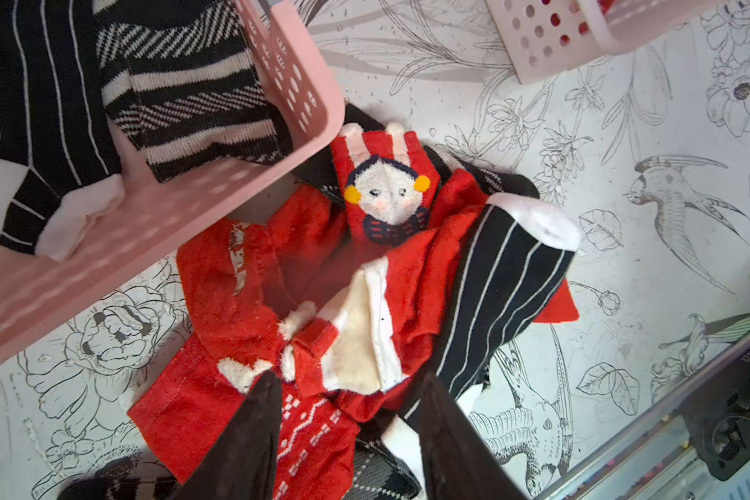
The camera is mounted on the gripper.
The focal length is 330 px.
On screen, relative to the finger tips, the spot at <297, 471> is lower.
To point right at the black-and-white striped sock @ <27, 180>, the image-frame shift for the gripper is up.
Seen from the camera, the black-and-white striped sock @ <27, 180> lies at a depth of 7.6 inches.
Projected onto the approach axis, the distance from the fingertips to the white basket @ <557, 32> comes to 7.3 inches.
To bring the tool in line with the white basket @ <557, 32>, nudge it right.
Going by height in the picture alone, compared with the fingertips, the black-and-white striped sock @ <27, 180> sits higher.
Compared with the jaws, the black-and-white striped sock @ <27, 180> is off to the left.
